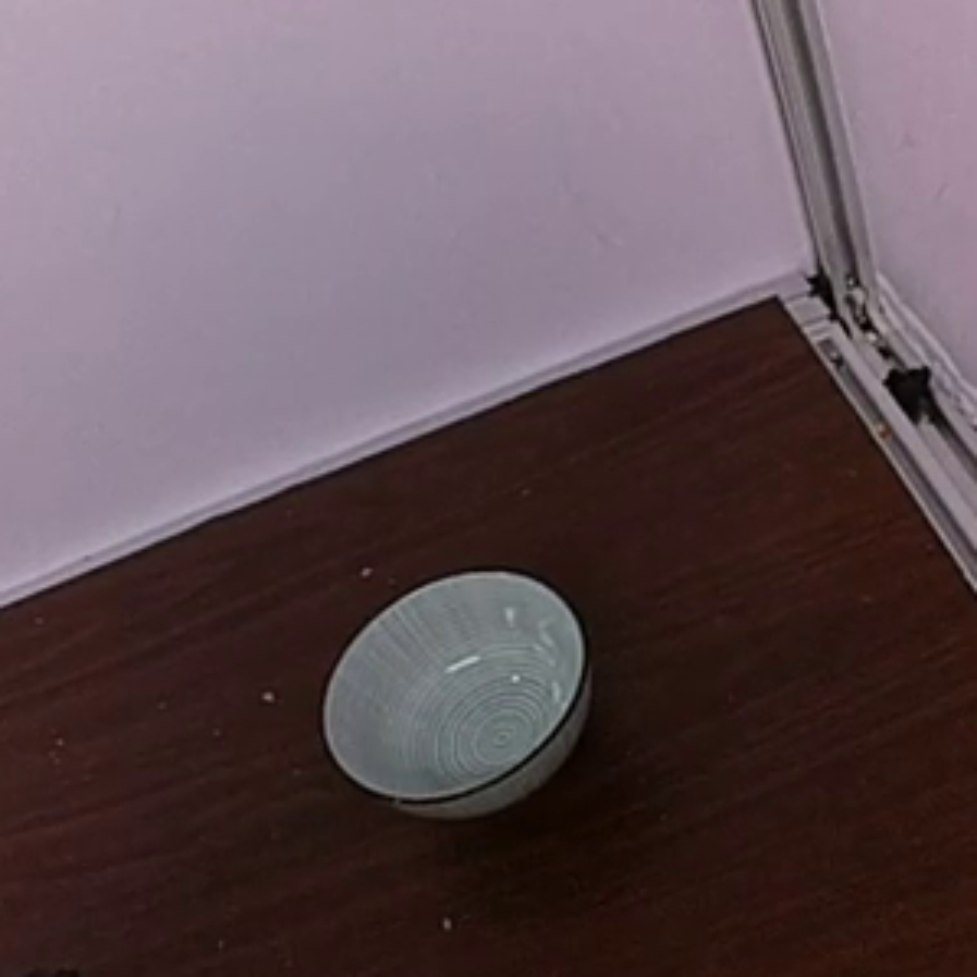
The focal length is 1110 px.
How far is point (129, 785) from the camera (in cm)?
51.6
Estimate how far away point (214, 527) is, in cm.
65.2
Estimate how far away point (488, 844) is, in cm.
43.0
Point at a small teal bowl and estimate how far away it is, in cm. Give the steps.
Location: (455, 704)
Endpoints: (365, 794), (560, 599)
Size in the image = √((560 - 365)² + (794 - 599)²) = 276 px
Actual size ≈ 10.9 cm
Depth = focal length · actual size / size in the image = 1110 · 10.9 / 276 = 43.8 cm
